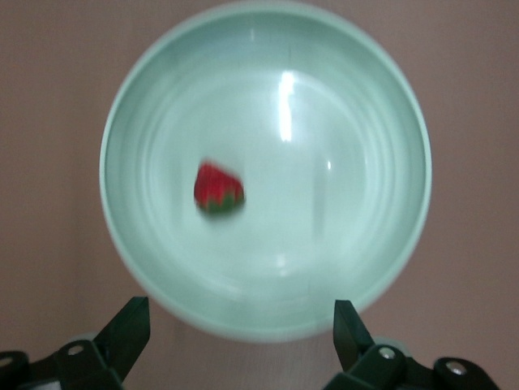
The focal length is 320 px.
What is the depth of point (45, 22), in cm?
21.4
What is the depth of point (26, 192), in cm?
22.3
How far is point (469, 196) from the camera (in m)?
0.208
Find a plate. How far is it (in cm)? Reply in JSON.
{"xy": [389, 105], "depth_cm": 19.1}
